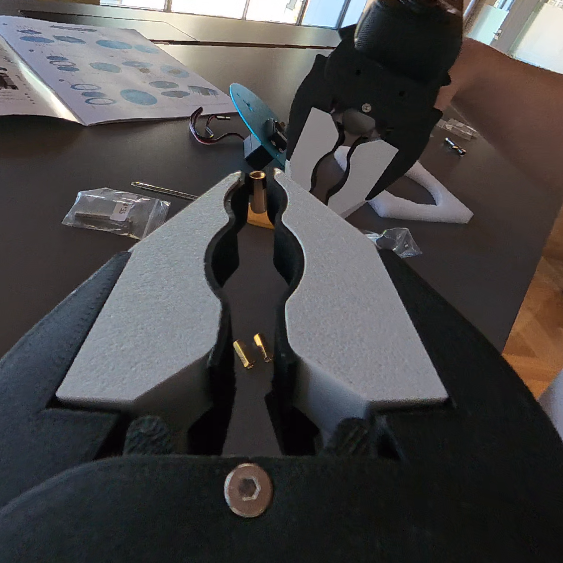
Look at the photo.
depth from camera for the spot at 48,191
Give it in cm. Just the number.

26.3

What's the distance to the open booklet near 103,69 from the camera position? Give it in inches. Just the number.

16.7

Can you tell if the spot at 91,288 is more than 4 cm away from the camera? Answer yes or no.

yes

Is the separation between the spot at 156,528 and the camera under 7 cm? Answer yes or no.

yes

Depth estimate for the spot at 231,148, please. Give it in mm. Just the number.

389

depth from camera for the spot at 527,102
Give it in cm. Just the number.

31.4

